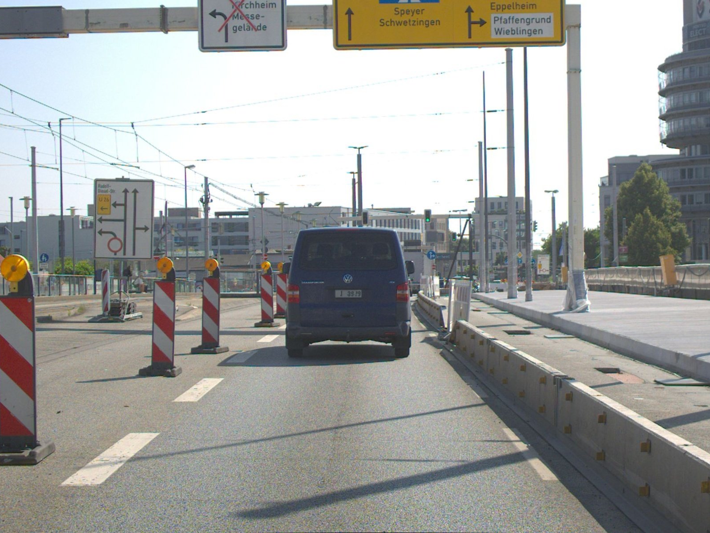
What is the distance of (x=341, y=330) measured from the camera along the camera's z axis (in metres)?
21.6

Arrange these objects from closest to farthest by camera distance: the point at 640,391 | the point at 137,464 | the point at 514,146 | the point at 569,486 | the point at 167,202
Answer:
the point at 569,486 < the point at 137,464 < the point at 640,391 < the point at 167,202 < the point at 514,146

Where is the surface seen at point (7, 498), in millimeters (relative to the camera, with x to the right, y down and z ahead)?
(-2126, 1410, 9339)

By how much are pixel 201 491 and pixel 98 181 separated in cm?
2894

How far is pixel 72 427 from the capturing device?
1344cm

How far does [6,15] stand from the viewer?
38377mm

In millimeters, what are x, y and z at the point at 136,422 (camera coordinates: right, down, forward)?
(-1986, 1405, 13871)

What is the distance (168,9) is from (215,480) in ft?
96.4

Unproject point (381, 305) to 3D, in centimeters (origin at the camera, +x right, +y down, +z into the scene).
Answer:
(38, 55, 2163)

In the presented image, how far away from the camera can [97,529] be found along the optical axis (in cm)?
828

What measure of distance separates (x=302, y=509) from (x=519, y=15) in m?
30.1

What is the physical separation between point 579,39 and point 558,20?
27.6 inches

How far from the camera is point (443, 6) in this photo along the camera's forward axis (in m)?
37.9

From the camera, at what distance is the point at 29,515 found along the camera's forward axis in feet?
28.9

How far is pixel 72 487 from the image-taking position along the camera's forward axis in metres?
9.87

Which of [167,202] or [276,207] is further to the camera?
[276,207]

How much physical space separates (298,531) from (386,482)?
1.91m

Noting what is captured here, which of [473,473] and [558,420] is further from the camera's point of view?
[558,420]

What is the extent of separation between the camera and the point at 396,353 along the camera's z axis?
2163 cm

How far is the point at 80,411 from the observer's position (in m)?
14.8

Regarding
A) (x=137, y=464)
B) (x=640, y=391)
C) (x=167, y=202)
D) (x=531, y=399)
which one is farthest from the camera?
(x=167, y=202)

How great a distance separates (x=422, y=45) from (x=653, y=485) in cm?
3027

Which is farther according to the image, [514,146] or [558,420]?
[514,146]
